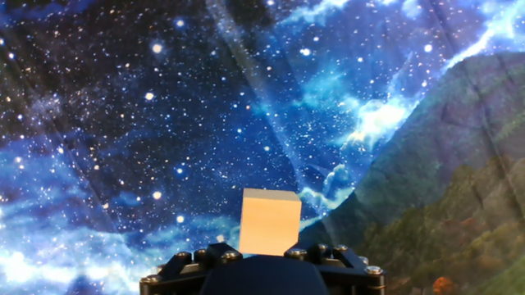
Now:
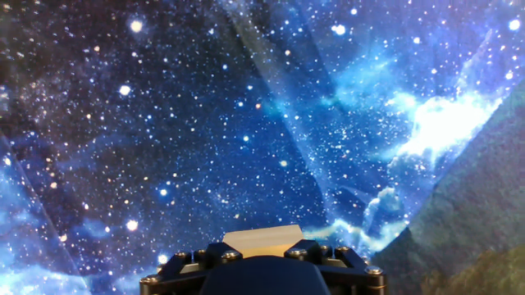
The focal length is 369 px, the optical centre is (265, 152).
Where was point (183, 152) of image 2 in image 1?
[193, 141]
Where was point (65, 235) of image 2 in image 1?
[106, 204]
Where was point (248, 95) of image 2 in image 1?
[240, 99]
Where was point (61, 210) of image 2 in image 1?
[103, 185]
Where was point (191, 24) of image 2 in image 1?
[198, 47]
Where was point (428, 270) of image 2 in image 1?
[368, 222]
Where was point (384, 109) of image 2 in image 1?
[337, 108]
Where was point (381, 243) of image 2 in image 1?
[335, 203]
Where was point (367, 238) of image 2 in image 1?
[325, 200]
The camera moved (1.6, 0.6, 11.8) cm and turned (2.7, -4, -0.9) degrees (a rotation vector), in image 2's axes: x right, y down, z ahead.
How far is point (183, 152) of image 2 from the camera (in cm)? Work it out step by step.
In image 1: (193, 141)
Lens distortion: small
Corrected for the turn = (193, 141) rotated by (-2.7, 4, 0.9) degrees = (219, 158)
Shift in x = 219 − 183 = 36 px
Pixels from centre = 219 − 265 = -46 px
Depth = (focal length × move right − pixels from centre × move ahead) ÷ shift = (369 × 1.6 − (-46) × 11.8) ÷ 36 = (590.4 − (-542.8)) ÷ 36 = 1133.2 ÷ 36 = 31.5 cm
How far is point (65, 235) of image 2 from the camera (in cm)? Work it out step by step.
In image 1: (106, 204)
Lens distortion: small
Corrected for the turn = (106, 204) rotated by (-2.7, 4, 0.9) degrees = (134, 218)
Shift in x = 134 − 65 = 69 px
Pixels from centre = 134 − 265 = -131 px
Depth = (focal length × move right − pixels from centre × move ahead) ÷ shift = (369 × 1.6 − (-131) × 11.8) ÷ 69 = (590.4 − (-1545.8)) ÷ 69 = 2136.2 ÷ 69 = 31.0 cm
